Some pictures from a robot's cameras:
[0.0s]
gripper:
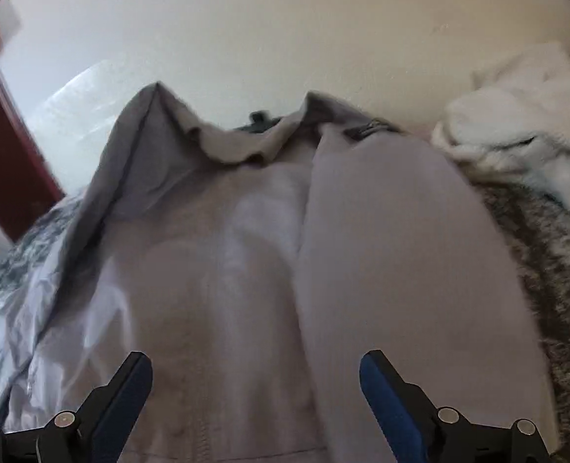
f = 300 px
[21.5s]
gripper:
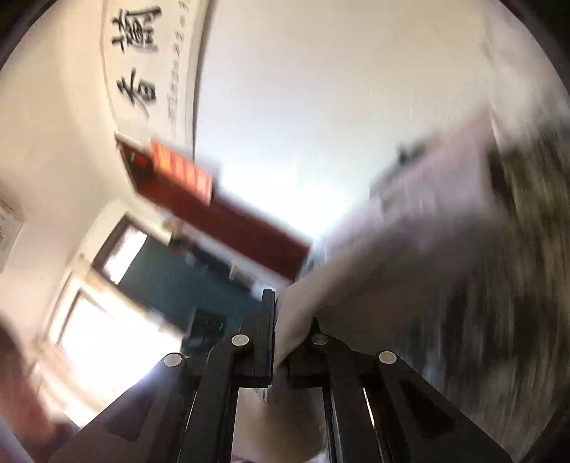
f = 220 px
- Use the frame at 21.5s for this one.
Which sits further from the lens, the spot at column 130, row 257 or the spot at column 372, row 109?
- The spot at column 130, row 257.
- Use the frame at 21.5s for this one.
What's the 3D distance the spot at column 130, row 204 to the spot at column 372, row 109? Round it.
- 117 inches.
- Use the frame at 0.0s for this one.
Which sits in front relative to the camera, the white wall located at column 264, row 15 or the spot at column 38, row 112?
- The white wall located at column 264, row 15.
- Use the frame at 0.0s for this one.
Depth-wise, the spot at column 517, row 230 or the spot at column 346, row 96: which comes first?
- The spot at column 517, row 230.
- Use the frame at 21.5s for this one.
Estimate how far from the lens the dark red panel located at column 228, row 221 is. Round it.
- 76 inches.
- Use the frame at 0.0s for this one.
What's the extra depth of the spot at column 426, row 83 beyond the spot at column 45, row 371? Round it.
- 11 inches.
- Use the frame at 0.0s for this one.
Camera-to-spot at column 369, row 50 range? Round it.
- 20 inches.
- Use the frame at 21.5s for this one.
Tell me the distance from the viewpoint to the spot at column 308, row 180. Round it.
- 41 inches.
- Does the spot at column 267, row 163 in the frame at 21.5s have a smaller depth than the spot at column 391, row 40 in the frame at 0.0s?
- No.
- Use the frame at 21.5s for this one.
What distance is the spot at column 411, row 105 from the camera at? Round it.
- 21 inches.
